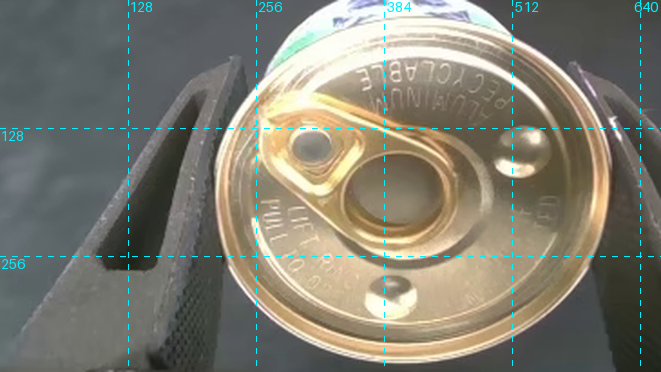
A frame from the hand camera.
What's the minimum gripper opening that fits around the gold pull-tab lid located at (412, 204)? 64 millimetres
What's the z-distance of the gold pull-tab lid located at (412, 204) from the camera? 98 millimetres
